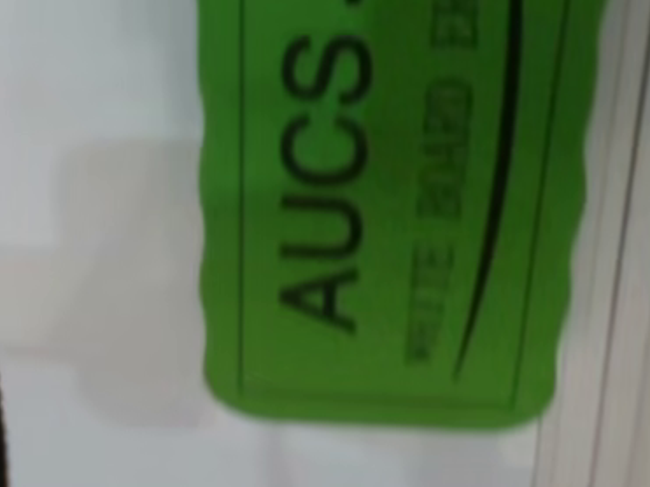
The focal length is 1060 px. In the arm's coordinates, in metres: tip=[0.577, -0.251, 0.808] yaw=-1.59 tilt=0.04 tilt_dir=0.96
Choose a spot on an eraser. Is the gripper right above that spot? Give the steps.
Eraser: at (409, 86)
Going straight down, the gripper lands at: (349, 172)
Offset right in the picture ≈ 0.010 m
Offset up in the picture ≈ 0.015 m
Picture right, in the arm's axes = (cos(yaw), sin(yaw)) = (cos(-1.59), sin(-1.59)) = (-0.019, -1.000)
Picture up, in the arm's axes = (-sin(yaw), cos(yaw)) = (1.000, -0.019)
Move = offset right · picture right + offset up · picture up = 0.010 · (-0.019, -1.000) + 0.015 · (1.000, -0.019) = (0.015, -0.010) m
New position = tip + move = (0.577, -0.251) + (0.015, -0.010) = (0.592, -0.261) m
Distance to move = √(0.015² + (-0.010)²) = 0.018 m
Lined up (within 0.02 m)? 0.018 < 0.02, so yes
